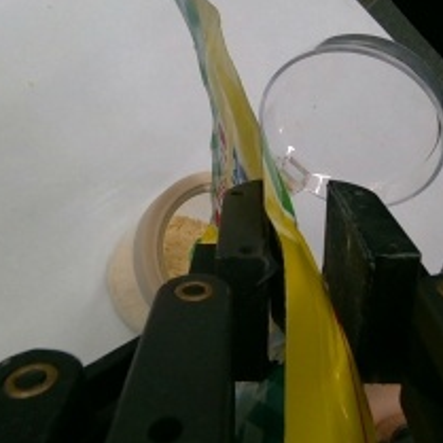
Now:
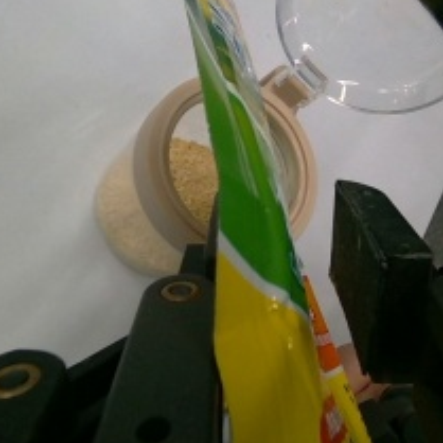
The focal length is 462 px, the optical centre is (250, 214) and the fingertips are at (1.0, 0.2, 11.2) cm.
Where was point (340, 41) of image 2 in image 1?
[319, 143]
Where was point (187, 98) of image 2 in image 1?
[190, 189]
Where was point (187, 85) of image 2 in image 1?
[192, 178]
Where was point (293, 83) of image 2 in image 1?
[281, 176]
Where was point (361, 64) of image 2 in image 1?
[340, 162]
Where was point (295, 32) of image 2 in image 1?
[280, 138]
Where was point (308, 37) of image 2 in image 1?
[292, 141]
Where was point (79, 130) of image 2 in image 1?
[96, 206]
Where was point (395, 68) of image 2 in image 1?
[369, 167]
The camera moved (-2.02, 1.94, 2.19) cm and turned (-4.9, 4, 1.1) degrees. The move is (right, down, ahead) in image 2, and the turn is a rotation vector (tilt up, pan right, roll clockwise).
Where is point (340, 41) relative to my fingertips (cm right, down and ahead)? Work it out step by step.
Same point in image 1: (319, 143)
Lens distortion: small
Without the rotation = (319, 143) rotated by (4.9, -4, -1.1) degrees = (285, 102)
Disparity in y = 102 - 41 = 61 px
Pixels from centre = 102 - 214 = -112 px
Depth = (focal length * move down - pixels from centre * move ahead) / disparity = (462 * 1.94 - (-112) * 2.19) / 61 = (896.28 - (-245.28)) / 61 = 1141.56 / 61 = 18.7 cm
Right of the camera = (x - centre x) * depth / focal length = (340 - 250) * 18.7 / 462 = 3.6 cm
Down from the camera = (y - centre y) * depth / focal length = (41 - 214) * 18.7 / 462 = -7.0 cm
From the fingertips = (right, down, depth) - fingertips = (3.6, -7.0, 18.7) - (1.0, 0.2, 11.2) = (2.6, -7.2, 7.5) cm
Between the fingers? no
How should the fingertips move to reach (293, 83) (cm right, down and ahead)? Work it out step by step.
Same point in image 1: (281, 176)
Lens distortion: small
Without the rotation = (281, 176) rotated by (4.9, -4, -1.1) degrees = (248, 136)
Disparity in y = 136 - 83 = 53 px
Pixels from centre = 136 - 214 = -78 px
Depth = (focal length * move down - pixels from centre * move ahead) / disparity = (462 * 1.94 - (-78) * 2.19) / 53 = (896.28 - (-170.82)) / 53 = 1067.1 / 53 = 20.1 cm
Right of the camera = (x - centre x) * depth / focal length = (293 - 250) * 20.1 / 462 = 1.9 cm
Down from the camera = (y - centre y) * depth / focal length = (83 - 214) * 20.1 / 462 = -5.7 cm
From the fingertips = (right, down, depth) - fingertips = (1.9, -5.7, 20.1) - (1.0, 0.2, 11.2) = (0.9, -5.9, 8.9) cm
Between the fingers? no
